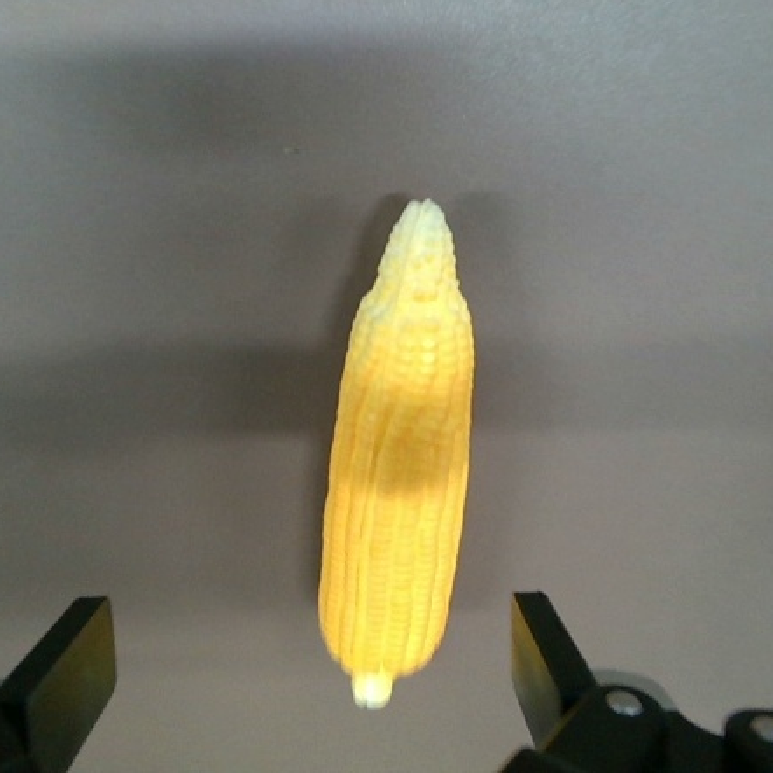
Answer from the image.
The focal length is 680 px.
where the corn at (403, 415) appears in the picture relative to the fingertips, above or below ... above
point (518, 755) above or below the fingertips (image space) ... below
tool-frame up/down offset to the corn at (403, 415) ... 3.8 cm up
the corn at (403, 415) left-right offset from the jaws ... 2.4 cm to the right
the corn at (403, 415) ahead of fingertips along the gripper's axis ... 4.1 cm
